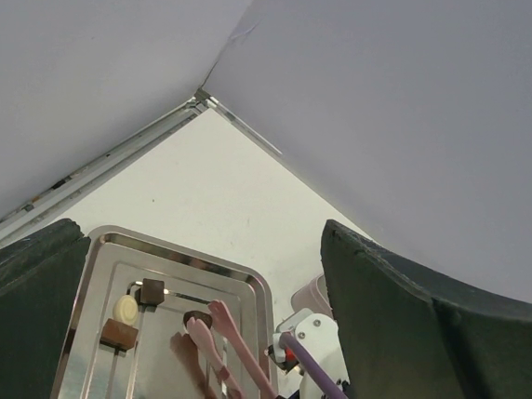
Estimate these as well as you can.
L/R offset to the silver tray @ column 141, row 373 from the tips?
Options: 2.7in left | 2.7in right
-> 2.7in left
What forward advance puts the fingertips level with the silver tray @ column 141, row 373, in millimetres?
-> 27mm
